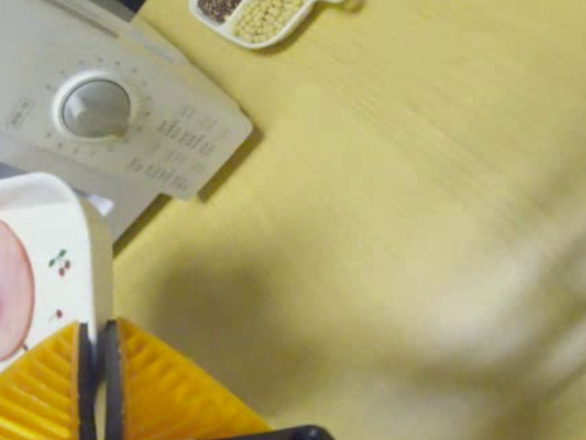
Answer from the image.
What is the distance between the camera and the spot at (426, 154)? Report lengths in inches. 9.7 inches
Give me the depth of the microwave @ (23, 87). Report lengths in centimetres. 17.9 centimetres
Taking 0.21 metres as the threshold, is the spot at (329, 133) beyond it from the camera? yes
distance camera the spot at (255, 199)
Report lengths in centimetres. 30.7 centimetres
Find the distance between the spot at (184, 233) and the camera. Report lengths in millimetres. 335 millimetres
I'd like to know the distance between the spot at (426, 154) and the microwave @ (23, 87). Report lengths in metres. 0.228 metres
